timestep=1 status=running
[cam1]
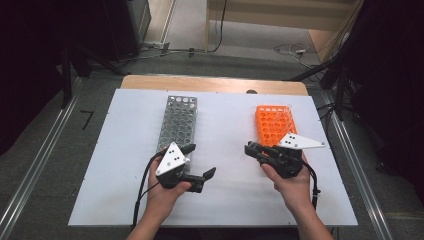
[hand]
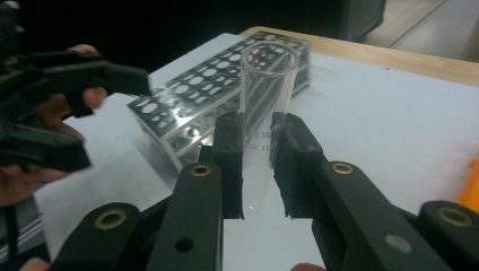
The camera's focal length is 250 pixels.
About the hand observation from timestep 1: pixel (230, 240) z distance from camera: 236 mm
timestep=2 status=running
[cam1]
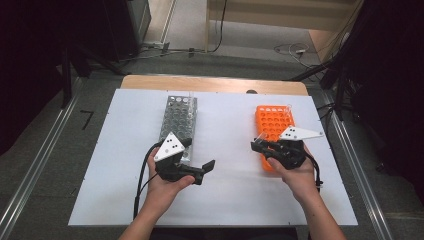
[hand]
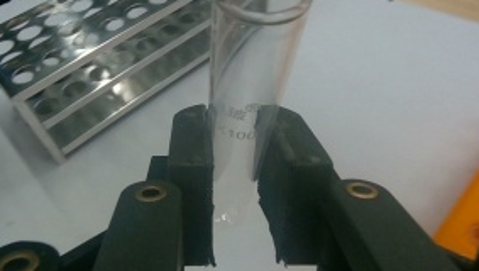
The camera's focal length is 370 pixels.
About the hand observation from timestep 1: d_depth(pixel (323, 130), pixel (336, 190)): 249 mm
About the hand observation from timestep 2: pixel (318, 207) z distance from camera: 83 mm
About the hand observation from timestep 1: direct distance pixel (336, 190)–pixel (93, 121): 479 mm
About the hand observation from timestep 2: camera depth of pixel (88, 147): 285 mm
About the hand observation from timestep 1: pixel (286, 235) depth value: 229 mm
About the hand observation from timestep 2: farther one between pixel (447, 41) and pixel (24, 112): pixel (447, 41)
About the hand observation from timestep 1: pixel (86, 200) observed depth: 310 mm
